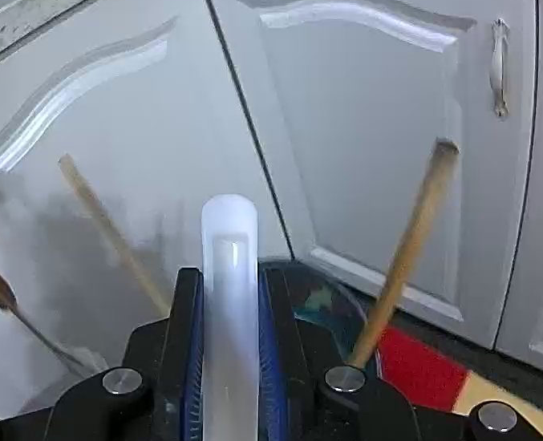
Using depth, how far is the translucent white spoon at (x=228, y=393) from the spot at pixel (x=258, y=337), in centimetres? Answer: approximately 1.6 centimetres
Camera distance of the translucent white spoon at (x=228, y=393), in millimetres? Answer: approximately 114 millimetres
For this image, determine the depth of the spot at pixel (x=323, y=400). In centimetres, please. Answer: approximately 8.3 centimetres
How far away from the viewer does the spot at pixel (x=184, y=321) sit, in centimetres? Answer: approximately 9.8 centimetres
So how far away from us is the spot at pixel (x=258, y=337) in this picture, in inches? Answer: approximately 4.6 inches
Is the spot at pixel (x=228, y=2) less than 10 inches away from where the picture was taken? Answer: no
